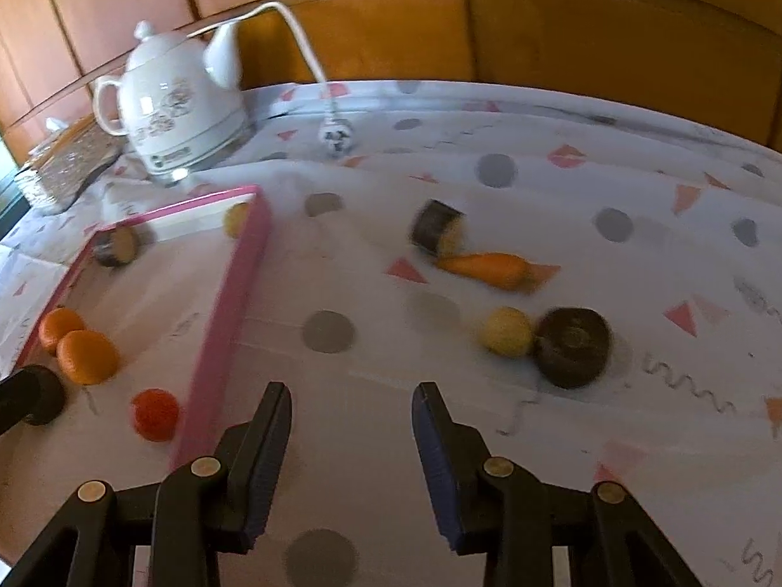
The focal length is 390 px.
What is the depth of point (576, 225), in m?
0.239
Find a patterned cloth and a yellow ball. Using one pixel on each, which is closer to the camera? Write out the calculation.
Patterned cloth: at (645, 201), depth ≈ 23.0 cm
Yellow ball: at (509, 331), depth ≈ 17.8 cm
Depths: 17.8 < 23.0
Closer: yellow ball
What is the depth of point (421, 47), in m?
0.377
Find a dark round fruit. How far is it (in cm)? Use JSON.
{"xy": [572, 347], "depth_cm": 16.1}
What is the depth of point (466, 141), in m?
0.329
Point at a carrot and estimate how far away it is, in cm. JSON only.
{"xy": [490, 269], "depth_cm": 21.3}
